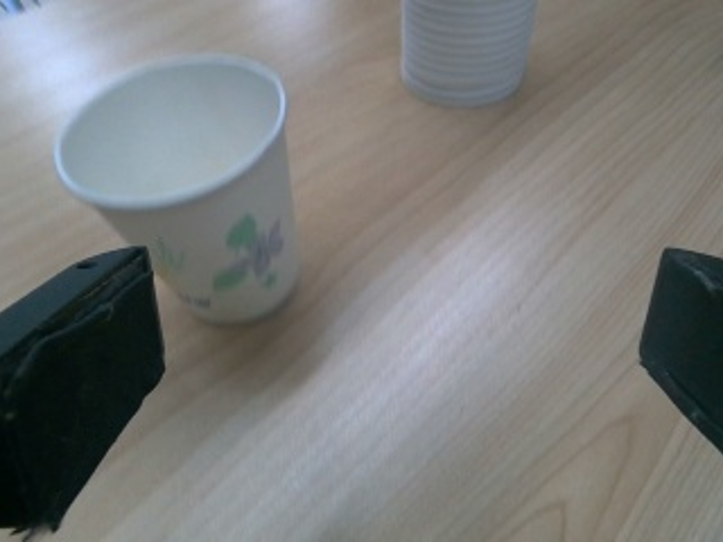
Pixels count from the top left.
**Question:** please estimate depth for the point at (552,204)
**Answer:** 228 millimetres

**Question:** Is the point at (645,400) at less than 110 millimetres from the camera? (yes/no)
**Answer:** no

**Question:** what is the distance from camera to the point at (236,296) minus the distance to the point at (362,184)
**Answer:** -62 millimetres

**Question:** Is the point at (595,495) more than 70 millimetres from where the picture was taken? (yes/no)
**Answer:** yes

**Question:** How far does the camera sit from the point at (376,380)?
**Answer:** 182 millimetres

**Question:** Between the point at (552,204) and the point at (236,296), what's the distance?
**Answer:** 149 millimetres

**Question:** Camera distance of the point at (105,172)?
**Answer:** 167 millimetres

